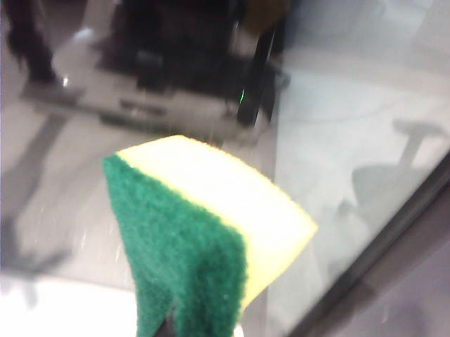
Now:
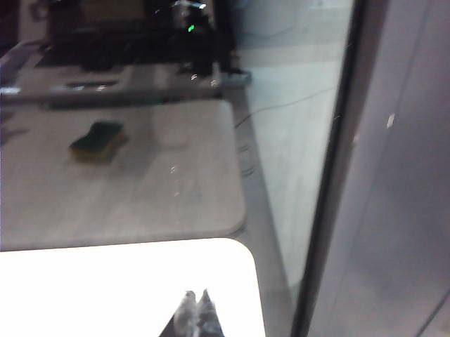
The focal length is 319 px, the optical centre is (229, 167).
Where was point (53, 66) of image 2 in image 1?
[110, 72]
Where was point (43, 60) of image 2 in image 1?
[103, 61]
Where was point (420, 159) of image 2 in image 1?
out of view
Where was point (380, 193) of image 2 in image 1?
out of view
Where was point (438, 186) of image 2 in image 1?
out of view
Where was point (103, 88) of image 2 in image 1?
[151, 115]
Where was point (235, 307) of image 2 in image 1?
out of view
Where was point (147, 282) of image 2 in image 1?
out of view
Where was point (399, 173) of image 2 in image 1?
out of view
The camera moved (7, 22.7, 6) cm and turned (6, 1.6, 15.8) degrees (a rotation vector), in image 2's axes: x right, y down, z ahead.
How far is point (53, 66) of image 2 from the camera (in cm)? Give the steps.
Match in image 1: (110, 72)
Lens distortion: small
Corrected for the turn = (110, 72) rotated by (-6, -1.6, -15.8) degrees = (86, 143)
Shift in y = 143 - 66 = 77 px
Pixels from centre = 143 - 167 = -24 px
Depth = (focal length * move down - pixels from centre * move ahead) / shift = (319 * 22.7 - (-24) * 6) / 77 = (7241.3 - (-144)) / 77 = 7385.3 / 77 = 95.9 cm
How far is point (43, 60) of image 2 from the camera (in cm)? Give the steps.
Match in image 1: (103, 61)
Lens distortion: small
Corrected for the turn = (103, 61) rotated by (-6, -1.6, -15.8) degrees = (76, 134)
Shift in y = 134 - 60 = 74 px
Pixels from centre = 134 - 167 = -33 px
Depth = (focal length * move down - pixels from centre * move ahead) / shift = (319 * 22.7 - (-33) * 6) / 74 = (7241.3 - (-198)) / 74 = 7439.3 / 74 = 100.5 cm
